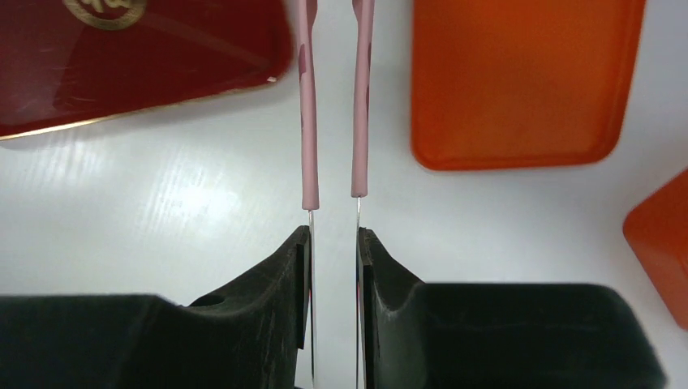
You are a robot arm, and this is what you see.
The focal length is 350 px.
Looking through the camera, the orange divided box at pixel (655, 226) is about 12 inches away.
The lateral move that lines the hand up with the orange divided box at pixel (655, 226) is 11 inches right.
